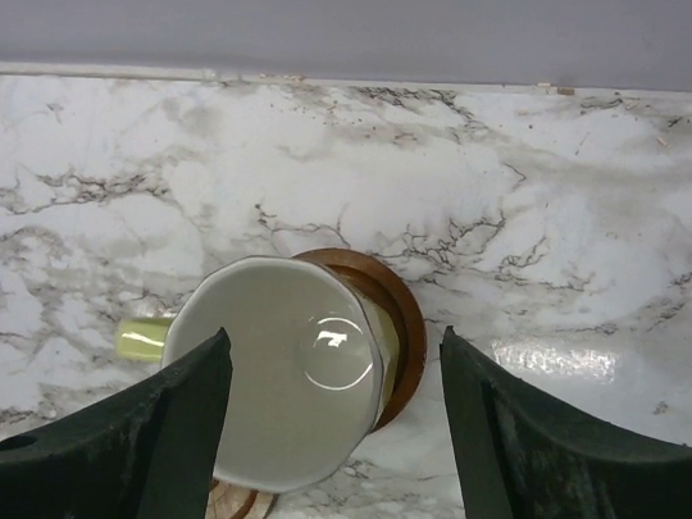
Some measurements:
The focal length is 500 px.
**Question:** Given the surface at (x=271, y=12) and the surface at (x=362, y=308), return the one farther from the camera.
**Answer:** The surface at (x=271, y=12).

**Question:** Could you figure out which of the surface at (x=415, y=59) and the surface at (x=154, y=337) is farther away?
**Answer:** The surface at (x=415, y=59).

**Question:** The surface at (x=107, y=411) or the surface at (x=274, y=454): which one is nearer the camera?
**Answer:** The surface at (x=107, y=411).

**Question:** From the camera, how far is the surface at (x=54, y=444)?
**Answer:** 73 mm.

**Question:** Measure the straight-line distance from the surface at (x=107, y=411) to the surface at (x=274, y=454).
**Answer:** 98 mm.

